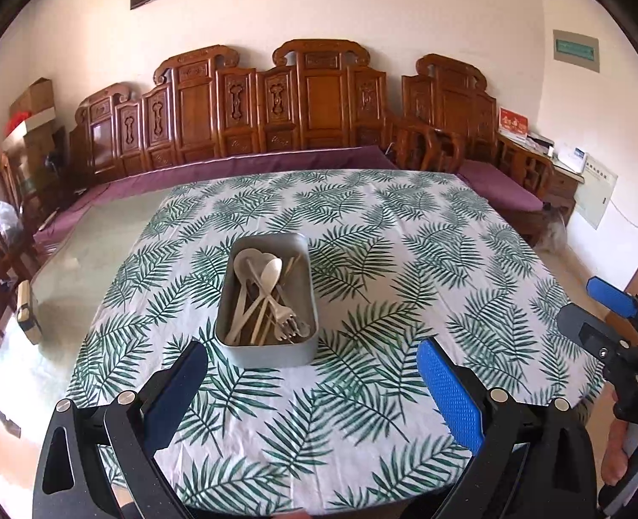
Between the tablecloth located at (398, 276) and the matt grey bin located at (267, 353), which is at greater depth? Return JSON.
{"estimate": "tablecloth"}
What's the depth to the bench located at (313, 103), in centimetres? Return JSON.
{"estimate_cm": 119.0}
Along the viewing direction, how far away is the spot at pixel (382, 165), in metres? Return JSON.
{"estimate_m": 1.114}
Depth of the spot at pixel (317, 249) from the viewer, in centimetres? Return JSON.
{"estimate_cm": 46.9}
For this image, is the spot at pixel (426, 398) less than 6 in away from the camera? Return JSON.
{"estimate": false}
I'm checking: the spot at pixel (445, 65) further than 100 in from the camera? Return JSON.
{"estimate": false}
